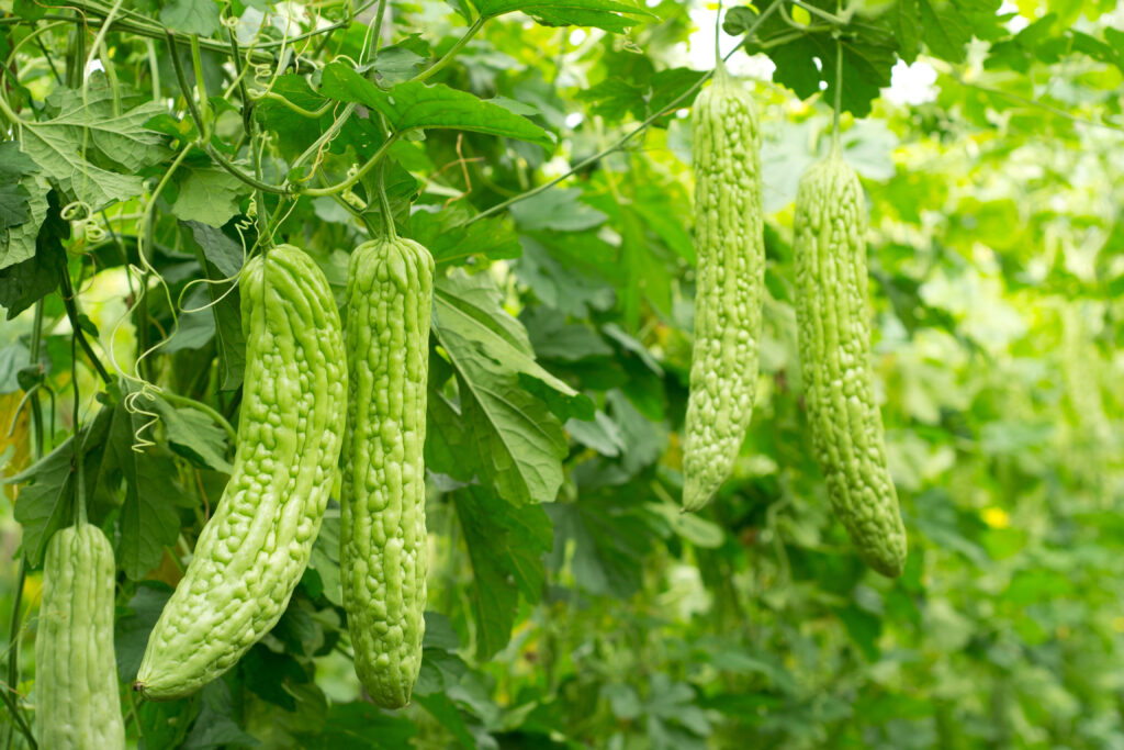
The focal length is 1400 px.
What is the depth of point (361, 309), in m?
0.804
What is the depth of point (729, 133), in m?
0.960
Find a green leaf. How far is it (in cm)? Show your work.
Position in the image: (428, 107)
Edge pixels: (321, 80), (550, 138)
Apparent span = sqrt((550 - 321)^2 + (138 - 80)^2) = 236 px
Actual span: about 13.5 cm
Distance = focal length * actual span / apparent span = 1400 * 13.5 / 236 = 80.1 cm
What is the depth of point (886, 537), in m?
0.964
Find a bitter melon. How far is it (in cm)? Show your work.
Position in the image: (384, 463)
Edge pixels: (384, 706), (388, 237)
Apparent span = sqrt((388 - 384)^2 + (706 - 237)^2) = 469 px
Actual span: about 26.4 cm
Distance = focal length * actual span / apparent span = 1400 * 26.4 / 469 = 78.8 cm
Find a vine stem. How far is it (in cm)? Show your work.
Position in the image: (78, 438)
Edge pixels: (76, 328), (80, 524)
Apparent span = sqrt((80 - 76)^2 + (524 - 328)^2) = 196 px
Actual span: about 12.6 cm
Distance = focal length * actual span / apparent span = 1400 * 12.6 / 196 = 90.0 cm
